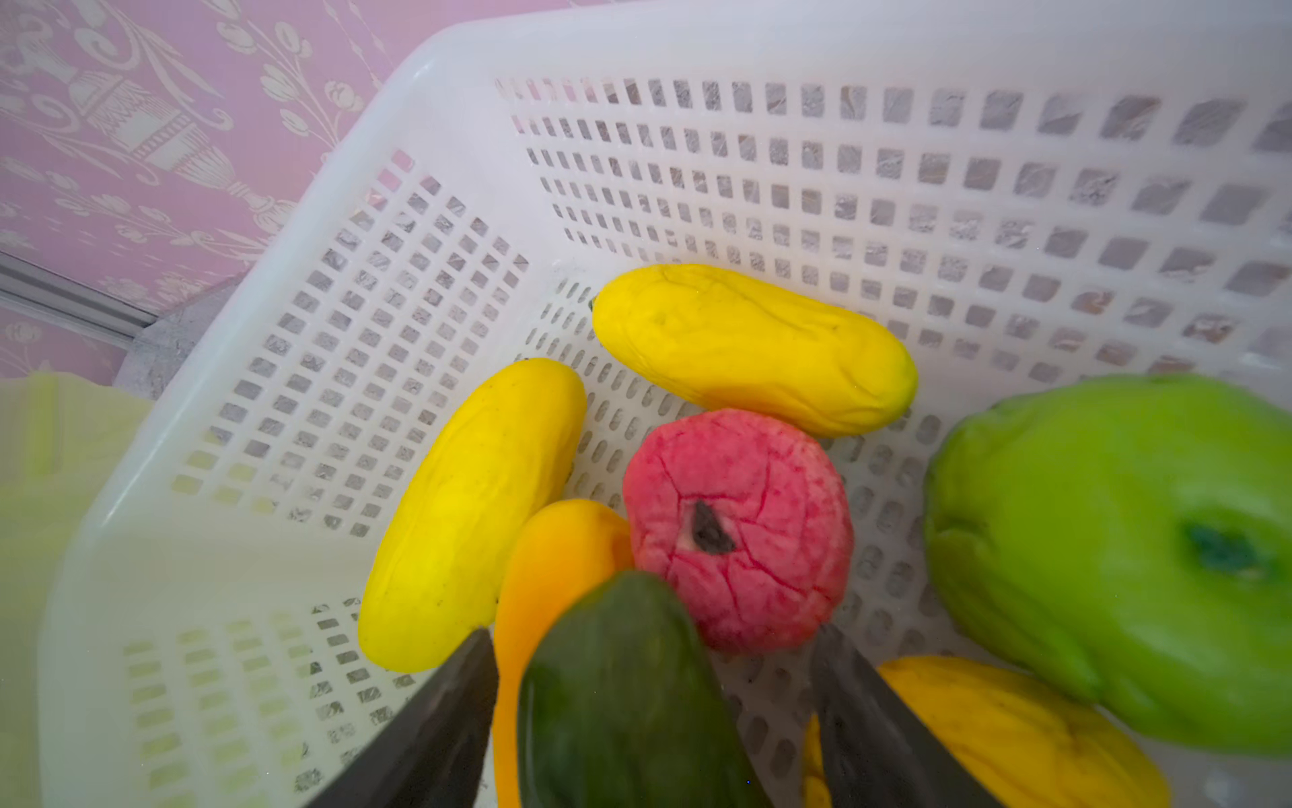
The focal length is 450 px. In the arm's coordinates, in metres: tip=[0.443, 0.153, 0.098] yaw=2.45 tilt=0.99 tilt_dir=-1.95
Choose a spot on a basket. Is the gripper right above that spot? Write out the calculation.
Basket: at (698, 62)
Going straight down, the gripper lands at: (644, 653)
Gap right in the image ≈ 0.027 m
Gap up in the image ≈ 0.132 m
Image right, in the arm's axes = (cos(yaw), sin(yaw)) = (cos(2.45), sin(2.45)) = (-0.770, 0.638)
Image up, in the arm's axes = (-sin(yaw), cos(yaw)) = (-0.638, -0.770)
Move = gap right * image right + gap up * image up = 0.027 * (-0.770, 0.638) + 0.132 * (-0.638, -0.770) = (-0.105, -0.084) m
Goal = tip + move = (0.443, 0.153) + (-0.105, -0.084) = (0.338, 0.069) m
Distance to move = sqrt((-0.105)^2 + (-0.084)^2) = 0.134 m
Lined up (within 0.02 m)? 0.134 >= 0.02, so no
